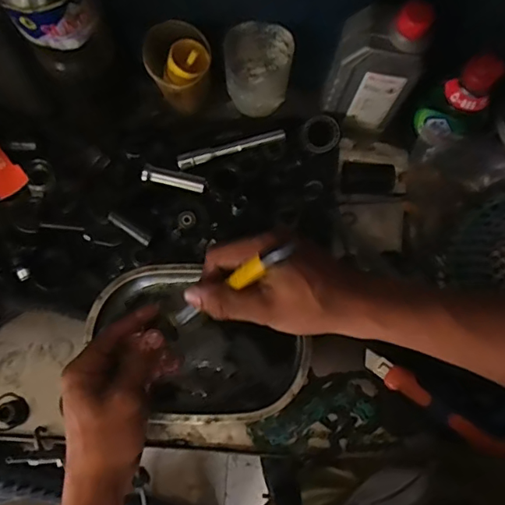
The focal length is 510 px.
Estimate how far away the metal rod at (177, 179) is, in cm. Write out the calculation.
Edge pixels: (141, 171), (205, 186)
True size ≈ 7.3 cm
Apparent size = sqrt((205 - 141)^2 + (186 - 171)^2) = 66 px
Depth = focal length * true size / apparent size = 510 * 7.3 / 66 = 56.4 cm
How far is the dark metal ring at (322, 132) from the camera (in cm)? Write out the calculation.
Edge pixels: (300, 134), (340, 134)
True size ≈ 4.6 cm
Apparent size = 340 - 300 = 40 px
Depth = focal length * true size / apparent size = 510 * 4.6 / 40 = 58.6 cm
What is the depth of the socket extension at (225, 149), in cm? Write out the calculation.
Edge pixels: (177, 163), (284, 131)
True size ≈ 12.7 cm
Apparent size = sqrt((284 - 177)^2 + (163 - 131)^2) = 112 px
Depth = focal length * true size / apparent size = 510 * 12.7 / 112 = 57.8 cm
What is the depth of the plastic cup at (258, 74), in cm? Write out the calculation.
Edge pixels: (258, 21), (258, 117)
True size ≈ 10.5 cm
Apparent size = 117 - 21 = 96 px
Depth = focal length * true size / apparent size = 510 * 10.5 / 96 = 55.8 cm
